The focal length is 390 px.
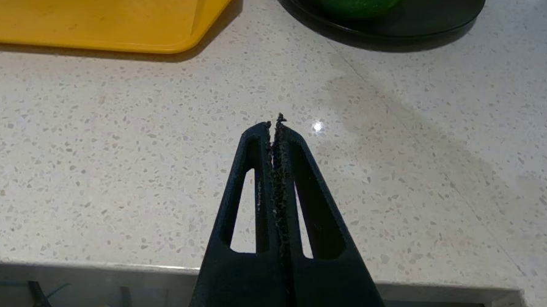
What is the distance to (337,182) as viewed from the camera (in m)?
0.27

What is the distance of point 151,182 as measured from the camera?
24.7 cm

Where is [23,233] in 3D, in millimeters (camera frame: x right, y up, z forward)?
(-147, -47, 218)

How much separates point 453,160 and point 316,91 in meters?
0.11

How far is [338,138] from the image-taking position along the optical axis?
28.7 cm

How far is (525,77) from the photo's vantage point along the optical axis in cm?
34.9

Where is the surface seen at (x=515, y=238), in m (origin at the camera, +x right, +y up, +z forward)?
(0.148, -0.053, 0.260)

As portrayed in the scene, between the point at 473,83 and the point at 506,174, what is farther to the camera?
the point at 473,83

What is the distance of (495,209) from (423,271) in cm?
7.2

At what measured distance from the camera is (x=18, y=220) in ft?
0.73

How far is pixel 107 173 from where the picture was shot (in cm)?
24.7

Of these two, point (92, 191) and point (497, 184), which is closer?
point (92, 191)

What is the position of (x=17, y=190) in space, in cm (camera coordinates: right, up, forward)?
(-16.0, -2.3, 23.2)

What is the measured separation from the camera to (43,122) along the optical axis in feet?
0.86

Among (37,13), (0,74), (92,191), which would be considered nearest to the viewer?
(92,191)

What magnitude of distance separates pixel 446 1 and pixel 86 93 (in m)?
0.33

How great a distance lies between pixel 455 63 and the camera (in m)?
0.35

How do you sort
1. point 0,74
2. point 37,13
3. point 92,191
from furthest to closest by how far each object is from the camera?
1. point 37,13
2. point 0,74
3. point 92,191

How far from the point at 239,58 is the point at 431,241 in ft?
0.63

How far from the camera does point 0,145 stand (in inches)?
9.75

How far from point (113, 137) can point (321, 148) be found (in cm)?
14.4

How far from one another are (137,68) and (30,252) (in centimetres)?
15.5

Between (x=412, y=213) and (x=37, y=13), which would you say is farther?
(x=37, y=13)
